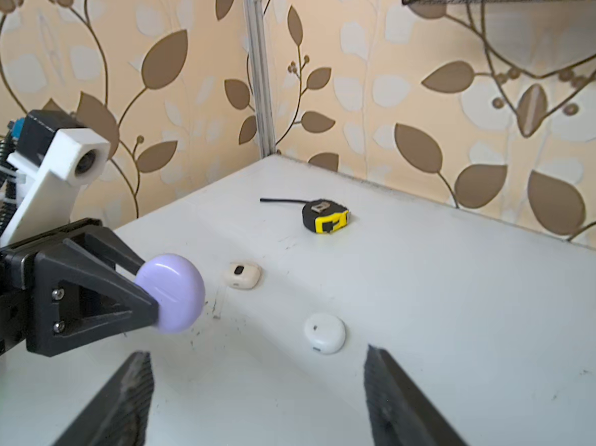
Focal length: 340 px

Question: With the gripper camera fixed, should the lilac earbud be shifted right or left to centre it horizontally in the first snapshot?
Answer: Right

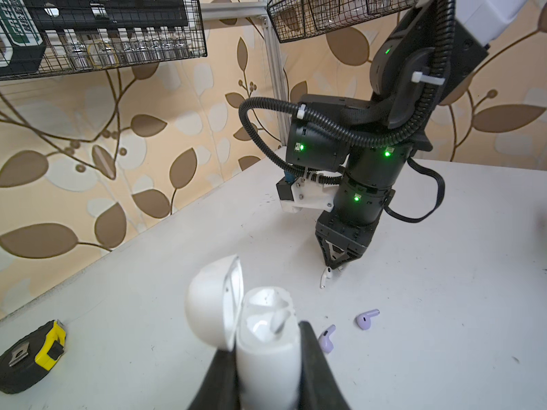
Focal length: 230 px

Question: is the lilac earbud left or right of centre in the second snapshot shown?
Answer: Right

